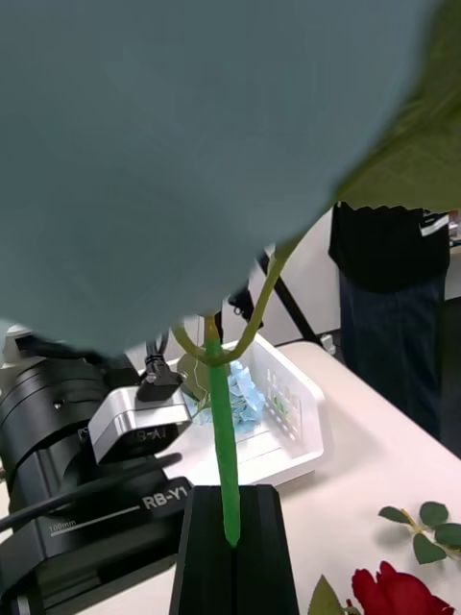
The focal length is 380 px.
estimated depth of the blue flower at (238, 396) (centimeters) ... 63.8
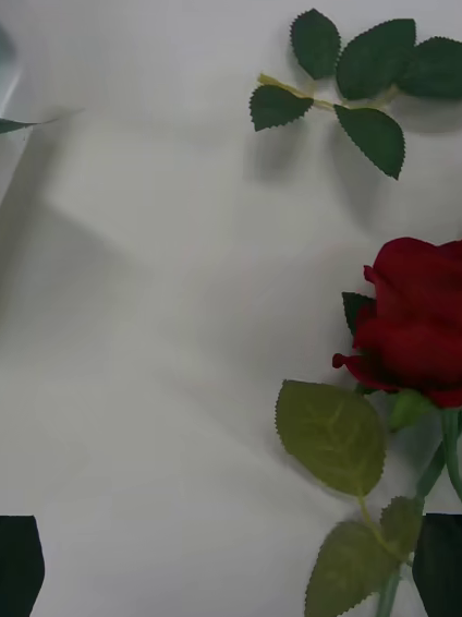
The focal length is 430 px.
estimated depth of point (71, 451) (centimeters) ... 20.9
